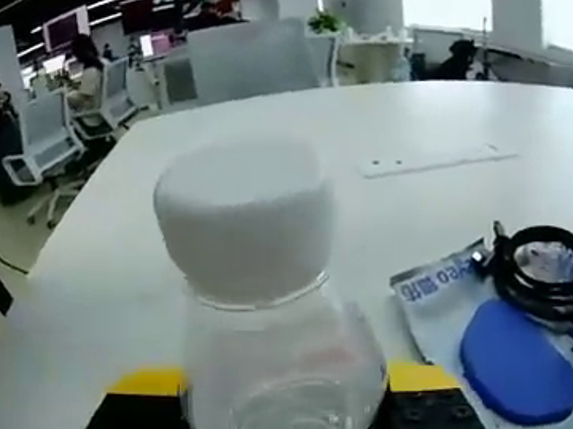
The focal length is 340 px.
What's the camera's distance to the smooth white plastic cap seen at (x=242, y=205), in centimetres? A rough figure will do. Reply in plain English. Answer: The distance between the lens and the smooth white plastic cap seen at (x=242, y=205) is 5 centimetres.
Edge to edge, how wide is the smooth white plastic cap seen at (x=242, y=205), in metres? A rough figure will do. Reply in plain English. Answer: To fit around the smooth white plastic cap seen at (x=242, y=205), the fingers should spread 0.03 metres.
